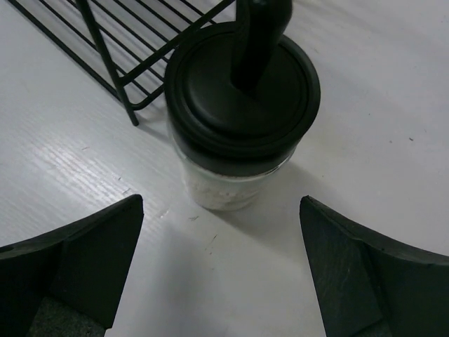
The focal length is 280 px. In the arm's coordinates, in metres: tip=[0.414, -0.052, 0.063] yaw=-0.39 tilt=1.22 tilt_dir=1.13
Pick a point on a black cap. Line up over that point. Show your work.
Black cap: at (240, 117)
Where the gripper would land: (219, 201)
Offset right in the picture ≈ 0.003 m
Offset up in the picture ≈ 0.017 m
Picture right, in the arm's axes = (cos(yaw), sin(yaw)) = (cos(-0.39), sin(-0.39)) = (0.925, -0.380)
Picture up, in the arm's axes = (-sin(yaw), cos(yaw)) = (0.380, 0.925)
Move = offset right · picture right + offset up · picture up = 0.003 · (0.925, -0.380) + 0.017 · (0.380, 0.925) = (0.009, 0.015) m
Goal = tip + move = (0.414, -0.052) + (0.009, 0.015) = (0.423, -0.037) m
Length of the move = √(0.009² + 0.015²) = 0.017 m
Lined up already (within 0.02 m)? 0.017 < 0.02, so yes
